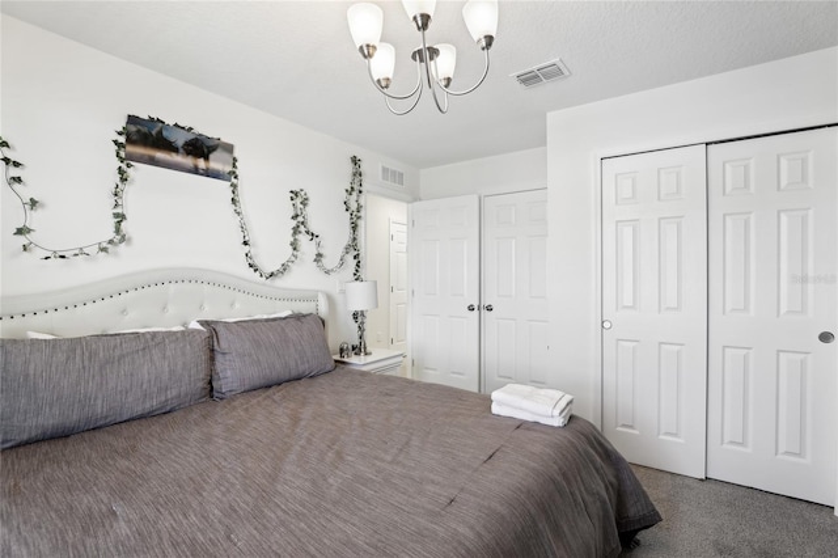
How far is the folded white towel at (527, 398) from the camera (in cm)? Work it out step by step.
Edges: (493, 391), (571, 403)
True size ≈ 34.9 cm
Size in pixels = sqrt((571 - 493)^2 + (403 - 391)^2) = 79 px
Focal length ≈ 380 px
Depth = focal length * true size / size in pixels = 380 * 34.9 / 79 = 167.9 cm
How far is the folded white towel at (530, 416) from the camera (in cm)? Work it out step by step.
Edges: (491, 411), (571, 416)
True size ≈ 34.8 cm
Size in pixels = sqrt((571 - 491)^2 + (416 - 411)^2) = 80 px
Depth = focal length * true size / size in pixels = 380 * 34.8 / 80 = 165.3 cm
